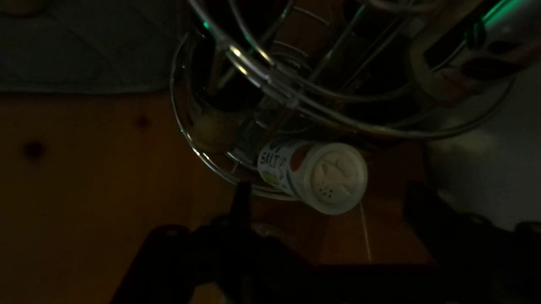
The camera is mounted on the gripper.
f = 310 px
The white bottle labelled SALT at <277, 166> is at a depth of 20.2 cm.
From the lens, the top shelf at <291, 99> is about 13.0 cm away.
The surface at <214, 159> sits 25.7 cm from the camera.
Of the two, the surface at <56, 159> and the surface at <441, 70>, the one nearest the camera is the surface at <441, 70>.
The distance between the lens and the surface at <222, 112> is 17.7 cm.
